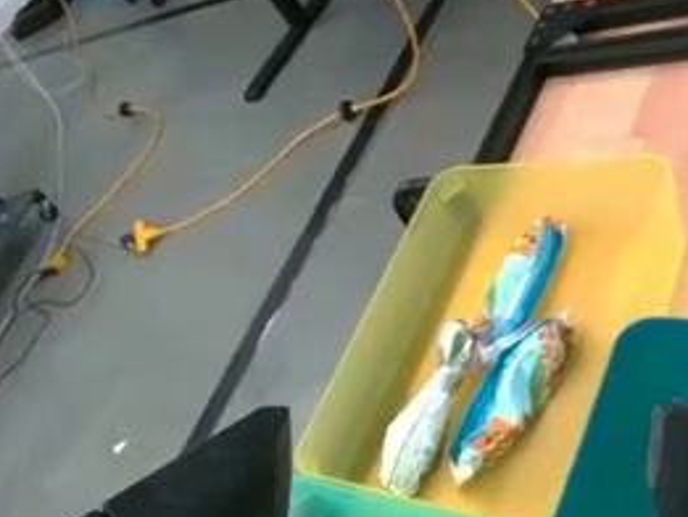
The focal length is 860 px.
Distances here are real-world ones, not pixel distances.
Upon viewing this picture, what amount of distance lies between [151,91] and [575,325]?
347.7 centimetres

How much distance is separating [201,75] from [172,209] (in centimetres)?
87.0

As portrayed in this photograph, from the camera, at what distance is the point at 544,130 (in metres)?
0.719

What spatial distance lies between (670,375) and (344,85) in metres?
2.514

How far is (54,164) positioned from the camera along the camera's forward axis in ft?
12.646

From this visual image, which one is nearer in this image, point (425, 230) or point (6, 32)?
point (425, 230)

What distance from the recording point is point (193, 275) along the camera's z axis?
262.9cm

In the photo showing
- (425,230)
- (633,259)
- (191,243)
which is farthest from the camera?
(191,243)

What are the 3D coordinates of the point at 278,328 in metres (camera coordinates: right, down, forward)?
(-0.168, 0.183, 2.219)

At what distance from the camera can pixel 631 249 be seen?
580mm

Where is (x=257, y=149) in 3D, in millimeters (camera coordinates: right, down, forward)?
(-291, -369, 2935)

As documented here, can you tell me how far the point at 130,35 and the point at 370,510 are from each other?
4307 mm

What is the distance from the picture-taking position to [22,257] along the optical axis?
11.179 ft

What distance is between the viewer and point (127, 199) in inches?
127.26

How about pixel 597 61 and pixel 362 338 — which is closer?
pixel 362 338

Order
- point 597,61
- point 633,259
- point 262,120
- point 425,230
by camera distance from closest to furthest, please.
point 633,259 → point 425,230 → point 597,61 → point 262,120

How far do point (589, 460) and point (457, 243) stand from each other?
0.838 ft

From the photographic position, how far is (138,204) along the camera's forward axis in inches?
124.29

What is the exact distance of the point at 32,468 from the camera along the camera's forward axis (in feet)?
7.966

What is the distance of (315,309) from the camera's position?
218.3cm

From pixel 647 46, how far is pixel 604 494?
1.343 feet

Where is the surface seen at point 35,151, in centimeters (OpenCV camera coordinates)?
(-144.4, -49.8, 409.2)

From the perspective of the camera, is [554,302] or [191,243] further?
[191,243]
